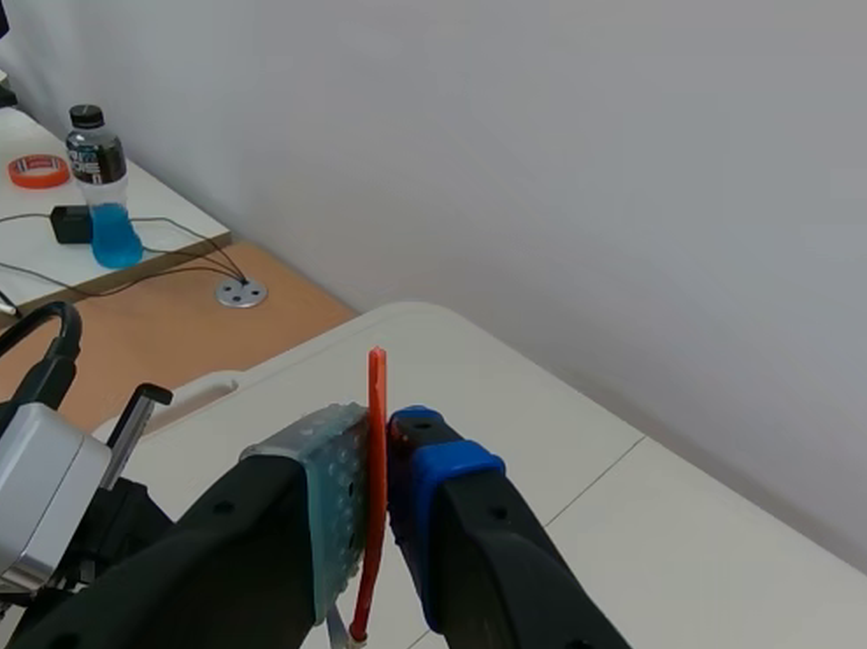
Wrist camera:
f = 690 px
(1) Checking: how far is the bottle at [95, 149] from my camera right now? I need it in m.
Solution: Somewhere near 0.88 meters.
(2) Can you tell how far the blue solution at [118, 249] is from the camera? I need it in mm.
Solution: 998 millimeters or so.
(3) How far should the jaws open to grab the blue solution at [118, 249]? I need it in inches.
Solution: I'd put it at 2 inches.
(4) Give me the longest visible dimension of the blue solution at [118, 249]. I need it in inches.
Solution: I make the blue solution at [118, 249] about 4 inches.
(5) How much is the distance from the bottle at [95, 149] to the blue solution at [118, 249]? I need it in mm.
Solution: About 157 millimeters apart.
